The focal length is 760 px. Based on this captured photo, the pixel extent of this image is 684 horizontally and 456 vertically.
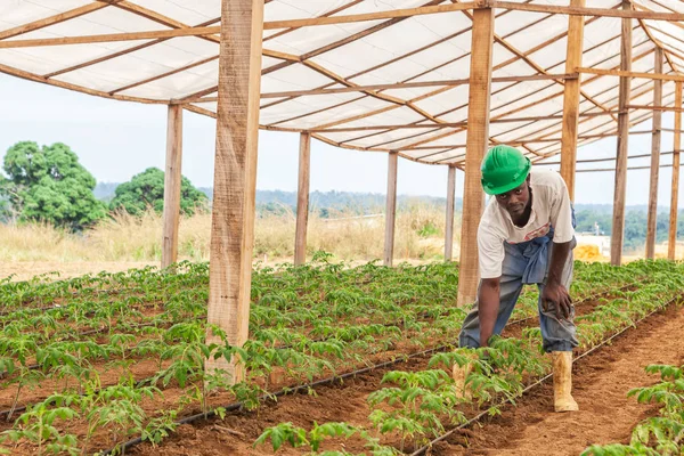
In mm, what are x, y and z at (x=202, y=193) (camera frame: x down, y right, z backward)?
(-1293, -5195, -28266)

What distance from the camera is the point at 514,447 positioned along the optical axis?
141 inches

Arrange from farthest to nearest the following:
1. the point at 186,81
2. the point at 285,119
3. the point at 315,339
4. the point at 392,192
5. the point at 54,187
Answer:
the point at 54,187 → the point at 392,192 → the point at 285,119 → the point at 186,81 → the point at 315,339

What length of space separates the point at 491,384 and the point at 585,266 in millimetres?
9173

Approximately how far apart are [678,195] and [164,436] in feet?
56.4

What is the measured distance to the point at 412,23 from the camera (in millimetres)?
9141

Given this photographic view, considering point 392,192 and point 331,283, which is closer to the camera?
point 331,283

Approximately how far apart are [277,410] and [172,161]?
24.4 feet

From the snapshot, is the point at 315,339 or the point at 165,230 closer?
the point at 315,339

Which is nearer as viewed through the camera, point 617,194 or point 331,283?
point 331,283

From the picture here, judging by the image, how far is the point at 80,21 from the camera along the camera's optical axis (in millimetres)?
7723

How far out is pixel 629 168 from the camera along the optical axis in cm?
1986

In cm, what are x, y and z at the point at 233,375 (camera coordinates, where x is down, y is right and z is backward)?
(83, -61, -426)

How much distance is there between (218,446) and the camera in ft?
11.2

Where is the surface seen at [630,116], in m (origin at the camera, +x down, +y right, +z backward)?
(-3.37, 8.77, -23.06)

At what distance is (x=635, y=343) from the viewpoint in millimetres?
6699

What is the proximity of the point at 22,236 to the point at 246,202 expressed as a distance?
14.0 meters

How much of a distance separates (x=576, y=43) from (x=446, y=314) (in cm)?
494

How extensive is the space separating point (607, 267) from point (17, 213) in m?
18.3

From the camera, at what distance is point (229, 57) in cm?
414

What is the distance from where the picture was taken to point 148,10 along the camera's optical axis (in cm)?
762

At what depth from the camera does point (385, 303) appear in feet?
20.8

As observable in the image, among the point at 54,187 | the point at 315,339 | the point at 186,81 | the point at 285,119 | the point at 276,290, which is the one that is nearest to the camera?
the point at 315,339
